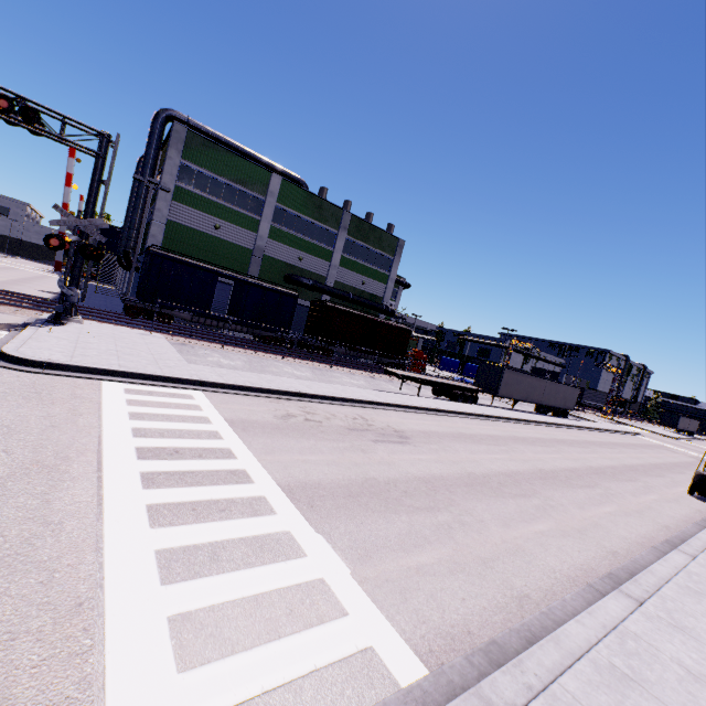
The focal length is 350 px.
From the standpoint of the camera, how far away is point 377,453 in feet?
33.8

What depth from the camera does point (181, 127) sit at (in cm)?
2678

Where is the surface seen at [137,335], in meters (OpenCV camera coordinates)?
(-11.17, -0.89, 18.28)

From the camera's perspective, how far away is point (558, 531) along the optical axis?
816 centimetres

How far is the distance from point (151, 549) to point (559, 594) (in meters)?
6.14

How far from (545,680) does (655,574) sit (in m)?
4.83

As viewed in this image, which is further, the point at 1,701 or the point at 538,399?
the point at 538,399

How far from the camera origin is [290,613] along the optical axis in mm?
3955

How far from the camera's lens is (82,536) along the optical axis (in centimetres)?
428

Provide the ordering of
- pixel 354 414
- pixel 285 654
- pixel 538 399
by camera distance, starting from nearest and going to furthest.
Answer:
pixel 285 654 → pixel 354 414 → pixel 538 399

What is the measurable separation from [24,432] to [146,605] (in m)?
4.80

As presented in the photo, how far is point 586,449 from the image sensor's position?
69.9 feet

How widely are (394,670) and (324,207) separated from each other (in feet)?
119

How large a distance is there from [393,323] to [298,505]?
30.9 metres

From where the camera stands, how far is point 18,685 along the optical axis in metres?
2.67

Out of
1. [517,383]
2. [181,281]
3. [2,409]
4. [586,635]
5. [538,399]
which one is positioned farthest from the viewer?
[538,399]

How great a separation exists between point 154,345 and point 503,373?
27014 mm

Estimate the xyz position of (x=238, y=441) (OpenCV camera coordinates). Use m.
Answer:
(-2.75, 2.14, 8.49)

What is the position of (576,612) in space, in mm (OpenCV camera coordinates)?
(3288, 3823, 5195)

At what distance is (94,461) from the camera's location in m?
5.99

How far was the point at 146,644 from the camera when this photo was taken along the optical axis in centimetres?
321

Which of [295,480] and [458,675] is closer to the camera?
[458,675]

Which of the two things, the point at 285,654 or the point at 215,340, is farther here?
the point at 215,340
